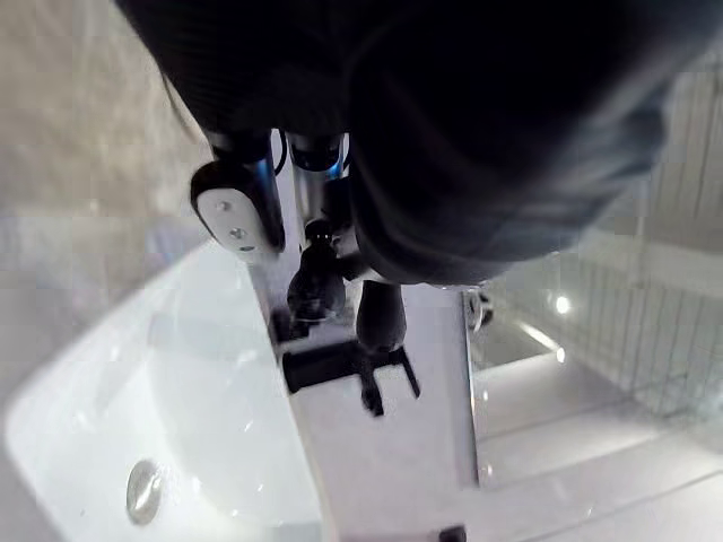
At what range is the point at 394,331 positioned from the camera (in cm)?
11.8

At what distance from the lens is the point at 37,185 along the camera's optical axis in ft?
0.449

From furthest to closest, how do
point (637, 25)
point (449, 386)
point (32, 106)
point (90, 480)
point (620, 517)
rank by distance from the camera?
point (620, 517), point (449, 386), point (90, 480), point (32, 106), point (637, 25)

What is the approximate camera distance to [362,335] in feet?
0.395

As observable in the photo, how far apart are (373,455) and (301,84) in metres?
0.613

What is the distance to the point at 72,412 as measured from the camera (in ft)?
0.670

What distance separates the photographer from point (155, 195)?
0.694ft

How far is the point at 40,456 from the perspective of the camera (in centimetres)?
17.8

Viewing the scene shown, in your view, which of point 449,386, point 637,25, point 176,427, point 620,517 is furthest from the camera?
point 620,517

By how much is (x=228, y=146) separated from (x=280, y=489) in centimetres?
44.6

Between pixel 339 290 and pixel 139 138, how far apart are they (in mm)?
165

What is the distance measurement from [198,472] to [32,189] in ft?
1.096

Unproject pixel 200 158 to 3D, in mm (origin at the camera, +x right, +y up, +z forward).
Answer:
(-122, 89, 245)

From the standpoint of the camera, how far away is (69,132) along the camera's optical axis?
146 millimetres

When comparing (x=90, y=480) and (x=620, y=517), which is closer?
(x=90, y=480)

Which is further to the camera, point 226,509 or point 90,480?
point 226,509

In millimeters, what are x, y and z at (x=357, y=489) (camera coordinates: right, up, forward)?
(-21, -360, 593)

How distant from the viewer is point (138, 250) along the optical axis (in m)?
0.217

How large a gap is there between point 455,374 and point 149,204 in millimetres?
495

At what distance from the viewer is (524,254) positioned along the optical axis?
0.064 m

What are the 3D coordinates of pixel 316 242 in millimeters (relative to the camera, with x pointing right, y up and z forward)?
(-18, 13, 113)

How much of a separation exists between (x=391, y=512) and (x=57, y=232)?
67.6 cm

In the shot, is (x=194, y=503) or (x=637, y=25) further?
(x=194, y=503)
